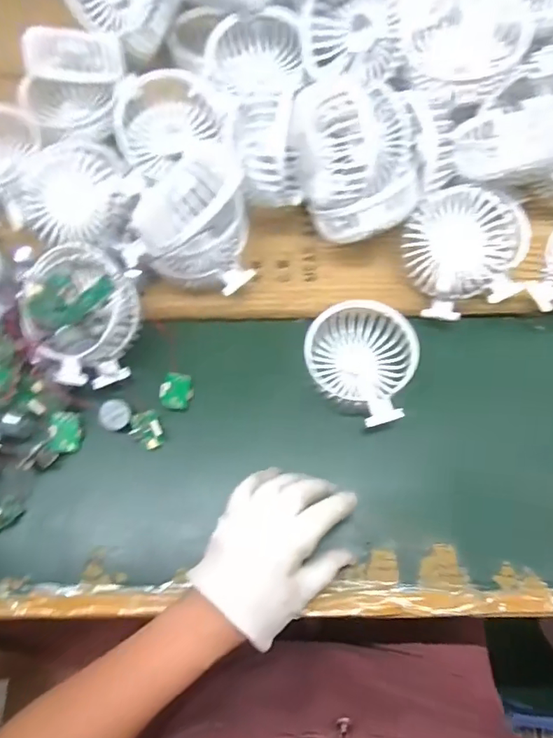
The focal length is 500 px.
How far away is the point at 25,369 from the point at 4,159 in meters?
0.228

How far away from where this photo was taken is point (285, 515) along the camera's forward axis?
332 millimetres

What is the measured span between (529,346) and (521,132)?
226 mm

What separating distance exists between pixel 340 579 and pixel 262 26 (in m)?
0.506

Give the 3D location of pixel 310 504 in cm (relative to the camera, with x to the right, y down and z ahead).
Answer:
(2.4, 9.6, 33.9)

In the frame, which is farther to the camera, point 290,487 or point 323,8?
point 323,8

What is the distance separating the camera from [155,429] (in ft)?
1.290

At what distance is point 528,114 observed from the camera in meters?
0.453

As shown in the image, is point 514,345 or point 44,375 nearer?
point 44,375

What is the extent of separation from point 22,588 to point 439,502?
1.523 feet

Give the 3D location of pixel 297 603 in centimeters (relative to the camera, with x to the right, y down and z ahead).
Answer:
(1.4, 16.1, 32.1)

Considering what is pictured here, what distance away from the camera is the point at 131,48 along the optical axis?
1.796 feet

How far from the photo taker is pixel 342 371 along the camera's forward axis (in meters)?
0.418

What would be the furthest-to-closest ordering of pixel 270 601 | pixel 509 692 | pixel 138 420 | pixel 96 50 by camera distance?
pixel 509 692 > pixel 96 50 > pixel 138 420 > pixel 270 601

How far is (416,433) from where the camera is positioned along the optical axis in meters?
0.622

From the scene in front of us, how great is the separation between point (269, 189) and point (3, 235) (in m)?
0.233

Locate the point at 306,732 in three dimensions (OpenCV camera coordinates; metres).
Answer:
(0.019, 0.223, 0.277)

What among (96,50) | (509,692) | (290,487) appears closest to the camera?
(290,487)

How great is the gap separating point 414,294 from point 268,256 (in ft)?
0.440

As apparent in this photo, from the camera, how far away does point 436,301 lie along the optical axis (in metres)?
0.435

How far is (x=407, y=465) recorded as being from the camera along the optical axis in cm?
61.9

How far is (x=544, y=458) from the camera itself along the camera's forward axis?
55.0 centimetres

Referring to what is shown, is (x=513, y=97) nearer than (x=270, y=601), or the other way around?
(x=270, y=601)
